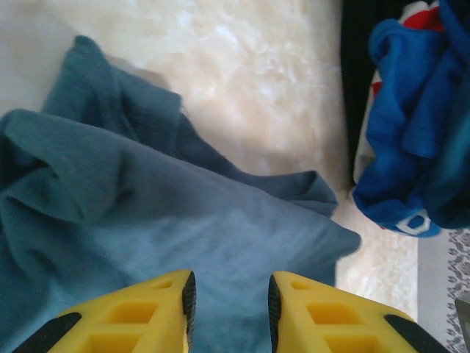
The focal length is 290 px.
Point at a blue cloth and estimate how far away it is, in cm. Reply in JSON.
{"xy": [421, 66], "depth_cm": 22.0}
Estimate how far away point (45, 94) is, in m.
0.119
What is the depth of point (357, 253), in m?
0.348
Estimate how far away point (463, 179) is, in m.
0.233
